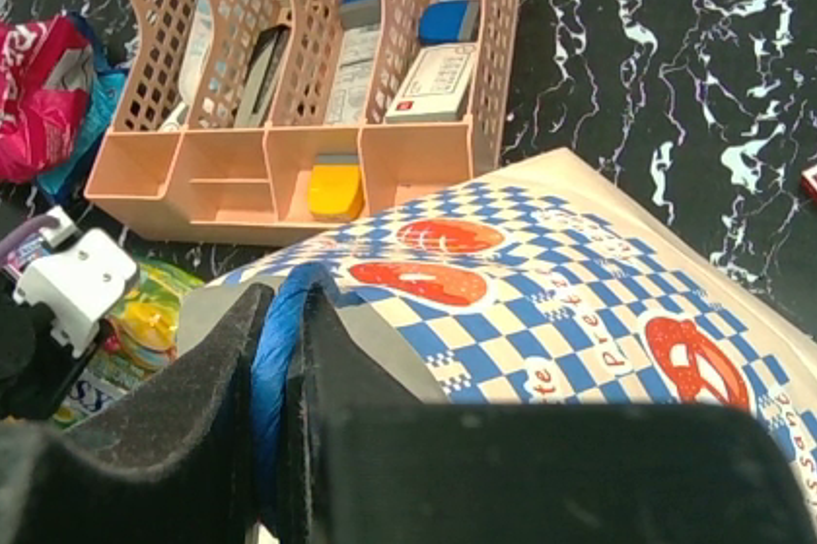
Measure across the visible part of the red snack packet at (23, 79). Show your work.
Physical size ≈ 14.3 cm
Opposite edges: (23, 24), (23, 181)
Size in pixels = 181 - 24 = 157 px
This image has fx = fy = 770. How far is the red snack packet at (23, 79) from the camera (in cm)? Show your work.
Distance from the camera = focal length · physical size / size in pixels = 770 · 14.3 / 157 = 70.1 cm
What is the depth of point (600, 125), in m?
0.588
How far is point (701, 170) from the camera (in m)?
0.541
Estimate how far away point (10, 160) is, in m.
0.678
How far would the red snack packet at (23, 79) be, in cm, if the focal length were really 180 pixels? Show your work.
Distance from the camera = focal length · physical size / size in pixels = 180 · 14.3 / 157 = 16.4 cm
